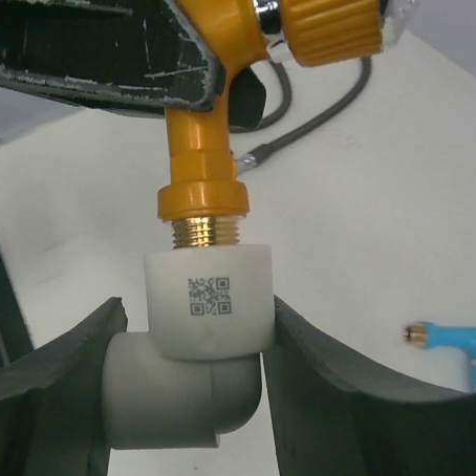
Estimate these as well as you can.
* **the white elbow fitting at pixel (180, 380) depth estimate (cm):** 10.7
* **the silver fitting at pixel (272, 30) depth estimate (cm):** 10.3
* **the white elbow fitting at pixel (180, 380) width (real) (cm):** 4.5
